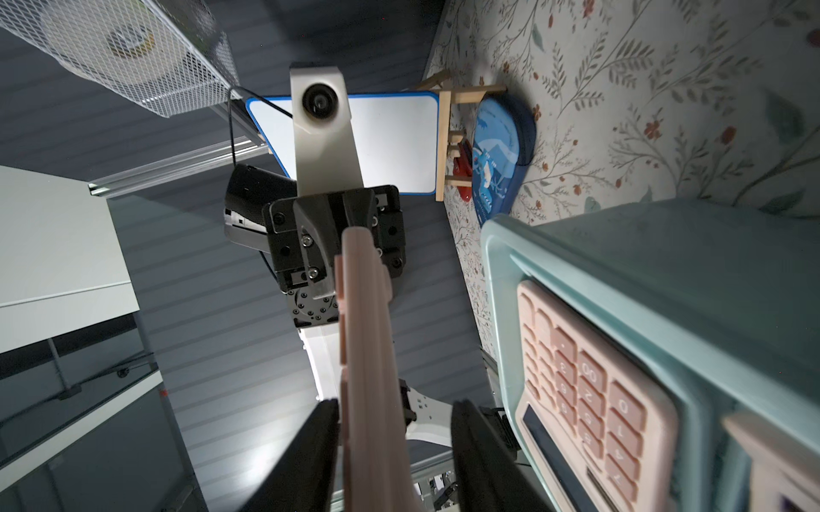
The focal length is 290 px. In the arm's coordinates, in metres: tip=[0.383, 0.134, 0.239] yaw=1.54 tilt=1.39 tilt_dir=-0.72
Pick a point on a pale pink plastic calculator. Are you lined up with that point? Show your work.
Pale pink plastic calculator: pixel (607, 417)
Spot straight below the gripper: (648, 331)
Offset right in the picture ≈ 0.048 m (measured parallel to the ground, though from here the point appears left of the landing spot)
Offset up in the picture ≈ -0.067 m
Picture right, in the arm's axes = (cos(yaw), sin(yaw)) = (cos(1.54), sin(1.54)) = (0.031, 1.000)
Picture up, in the arm's axes = (-sin(yaw), cos(yaw)) = (-1.000, 0.031)
Move = offset right · picture right + offset up · picture up = 0.048 · (0.031, 1.000) + (-0.067) · (-1.000, 0.031) = (0.068, 0.046) m
Goal = tip + move = (0.383, 0.134) + (0.068, 0.046) = (0.451, 0.180) m
Length of the move = √(0.068² + 0.046²) = 0.082 m
Lined up (within 0.02 m)? 0.082 ≥ 0.02, so no
